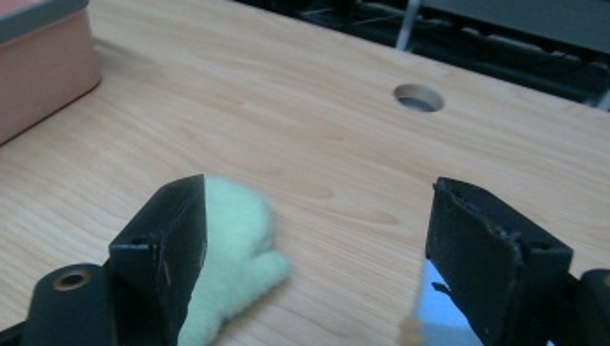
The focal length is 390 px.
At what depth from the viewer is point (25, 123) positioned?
0.293m

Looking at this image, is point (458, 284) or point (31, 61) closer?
point (458, 284)

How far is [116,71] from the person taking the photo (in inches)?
14.61

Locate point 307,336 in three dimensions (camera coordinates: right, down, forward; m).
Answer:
(0.001, 0.090, 0.209)

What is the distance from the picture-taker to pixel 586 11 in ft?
4.487

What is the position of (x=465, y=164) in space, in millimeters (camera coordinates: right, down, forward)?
(132, -7, 329)

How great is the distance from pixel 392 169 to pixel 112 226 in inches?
8.34

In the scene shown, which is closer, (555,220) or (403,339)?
(403,339)

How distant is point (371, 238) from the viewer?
0.859 ft

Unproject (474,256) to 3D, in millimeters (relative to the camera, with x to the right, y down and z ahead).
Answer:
(35, 17, 81)

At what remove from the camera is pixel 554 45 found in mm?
1798

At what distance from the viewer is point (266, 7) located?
5.349ft

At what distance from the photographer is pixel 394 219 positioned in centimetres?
27.7

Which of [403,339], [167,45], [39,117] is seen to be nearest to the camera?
[403,339]

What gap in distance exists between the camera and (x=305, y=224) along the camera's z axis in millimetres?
264

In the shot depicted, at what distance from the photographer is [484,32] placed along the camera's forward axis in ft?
6.200

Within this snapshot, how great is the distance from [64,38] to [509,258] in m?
0.340

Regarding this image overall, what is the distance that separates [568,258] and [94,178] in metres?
0.285

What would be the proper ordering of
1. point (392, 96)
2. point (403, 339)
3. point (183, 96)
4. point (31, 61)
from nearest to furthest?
point (403, 339) < point (31, 61) < point (183, 96) < point (392, 96)

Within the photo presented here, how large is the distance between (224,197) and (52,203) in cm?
12.3

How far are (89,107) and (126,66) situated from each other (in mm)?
72

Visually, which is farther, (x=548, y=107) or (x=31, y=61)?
(x=548, y=107)

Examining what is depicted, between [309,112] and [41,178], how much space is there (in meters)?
0.223
